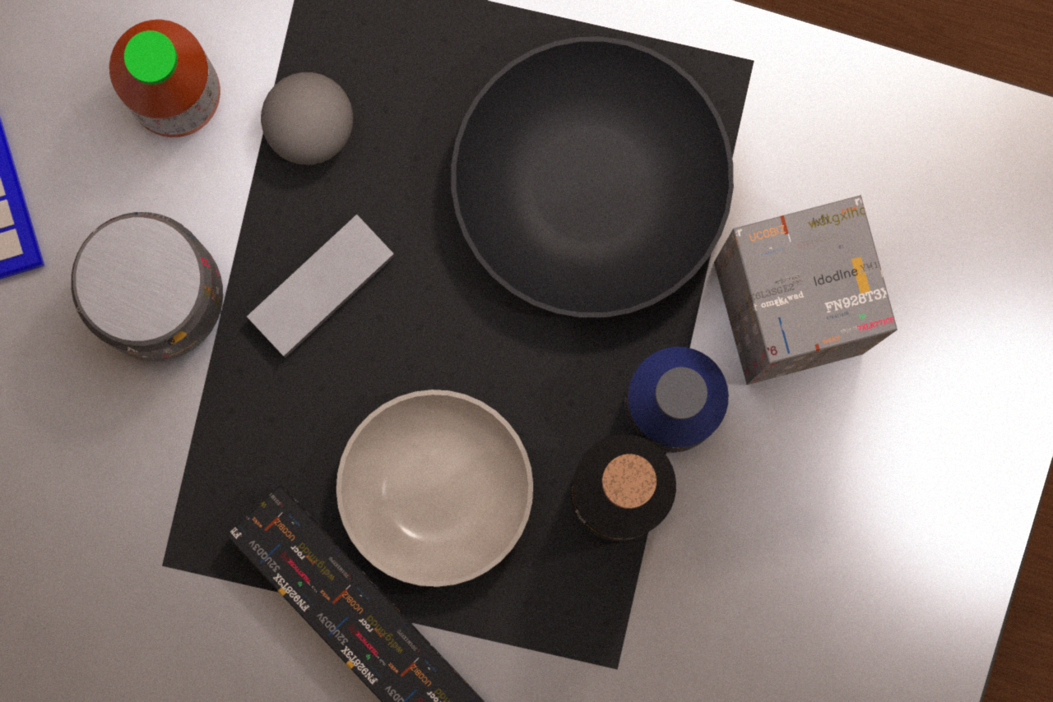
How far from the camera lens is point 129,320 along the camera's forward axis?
220.6 centimetres

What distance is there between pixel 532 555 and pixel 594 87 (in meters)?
0.292

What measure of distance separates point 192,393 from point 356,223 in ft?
0.480

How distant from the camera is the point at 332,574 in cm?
227.3

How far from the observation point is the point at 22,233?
7.575ft

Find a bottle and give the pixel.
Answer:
(164,78)

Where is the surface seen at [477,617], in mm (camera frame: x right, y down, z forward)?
(-30, 165, 2307)

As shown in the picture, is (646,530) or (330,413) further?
(330,413)

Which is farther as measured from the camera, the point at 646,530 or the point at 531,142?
the point at 531,142

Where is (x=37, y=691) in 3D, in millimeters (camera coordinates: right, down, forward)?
(-301, 210, 2304)

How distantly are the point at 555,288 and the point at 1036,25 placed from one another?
3.185 feet

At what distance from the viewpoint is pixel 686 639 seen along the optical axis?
2307mm

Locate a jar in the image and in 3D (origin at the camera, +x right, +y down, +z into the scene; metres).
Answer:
(146, 286), at (-0.224, -0.038, 2.208)

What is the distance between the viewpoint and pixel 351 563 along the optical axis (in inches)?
89.50

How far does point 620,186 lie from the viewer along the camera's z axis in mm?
2321

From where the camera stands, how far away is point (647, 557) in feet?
7.580

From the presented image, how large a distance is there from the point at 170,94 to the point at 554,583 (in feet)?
1.267

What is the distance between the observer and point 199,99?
7.351 ft
